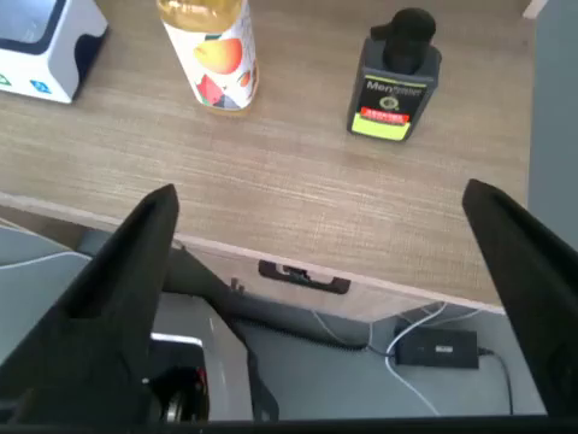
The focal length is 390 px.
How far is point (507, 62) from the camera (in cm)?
43.9
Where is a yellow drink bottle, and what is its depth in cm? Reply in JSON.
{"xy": [212, 54], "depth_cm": 31.8}
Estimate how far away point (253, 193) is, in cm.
38.7
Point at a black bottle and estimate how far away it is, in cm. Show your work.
Position in the image: (393, 78)
Edges: (359, 65), (437, 81)
Apparent size = sqrt((437 - 359)^2 + (81 - 65)^2) = 80 px
True size: about 6.2 cm
Distance = focal length * true size / apparent size = 390 * 6.2 / 80 = 30.2 cm
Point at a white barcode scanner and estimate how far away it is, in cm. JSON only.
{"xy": [22, 45], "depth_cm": 36.9}
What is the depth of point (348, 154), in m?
0.40
